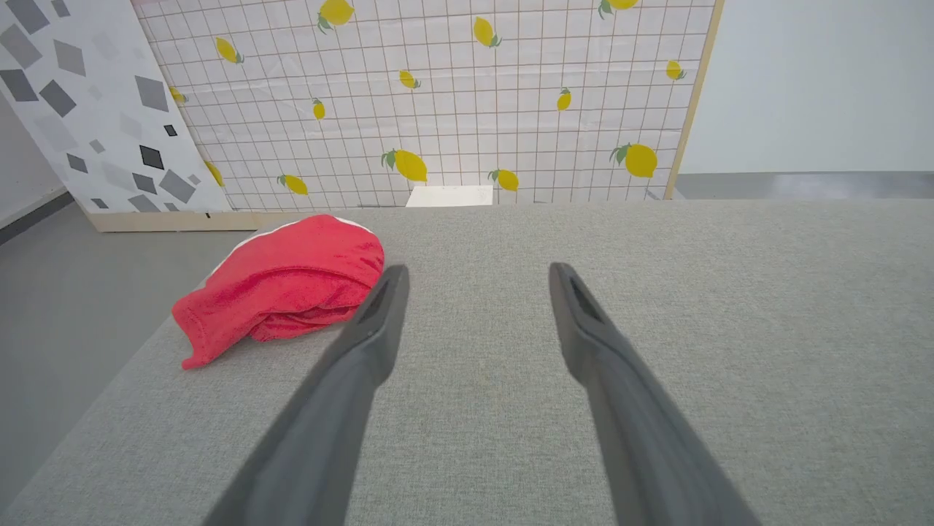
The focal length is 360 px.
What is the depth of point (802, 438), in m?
0.195
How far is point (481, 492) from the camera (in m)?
0.191
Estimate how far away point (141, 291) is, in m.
0.938
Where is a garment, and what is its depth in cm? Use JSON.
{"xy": [290, 286], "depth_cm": 26.7}
